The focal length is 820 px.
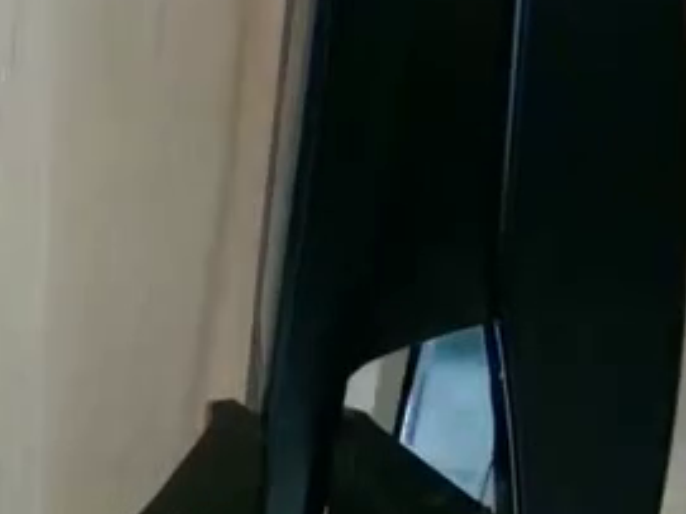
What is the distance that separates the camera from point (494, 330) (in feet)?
0.346

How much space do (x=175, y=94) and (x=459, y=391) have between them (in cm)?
7.1

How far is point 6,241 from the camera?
0.499ft

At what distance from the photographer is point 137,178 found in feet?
0.483

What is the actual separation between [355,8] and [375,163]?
0.016 metres

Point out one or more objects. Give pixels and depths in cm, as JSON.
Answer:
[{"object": "black stapler", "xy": [492, 216], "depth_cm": 10.1}]

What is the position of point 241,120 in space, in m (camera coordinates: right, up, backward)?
(-0.018, 0.024, -0.143)

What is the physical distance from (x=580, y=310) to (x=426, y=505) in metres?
0.041

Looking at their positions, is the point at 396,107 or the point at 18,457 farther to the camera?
the point at 18,457

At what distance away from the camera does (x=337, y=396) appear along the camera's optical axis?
92mm

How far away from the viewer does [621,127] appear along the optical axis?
0.338 ft

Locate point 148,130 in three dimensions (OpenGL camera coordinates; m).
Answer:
(-0.035, 0.022, -0.143)

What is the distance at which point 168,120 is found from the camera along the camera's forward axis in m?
0.143

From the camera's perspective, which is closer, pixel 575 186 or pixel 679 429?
pixel 575 186

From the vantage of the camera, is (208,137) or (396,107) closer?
(396,107)

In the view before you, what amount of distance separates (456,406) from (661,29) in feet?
0.168

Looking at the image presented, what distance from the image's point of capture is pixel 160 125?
5.63 inches

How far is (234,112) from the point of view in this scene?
14.2 cm
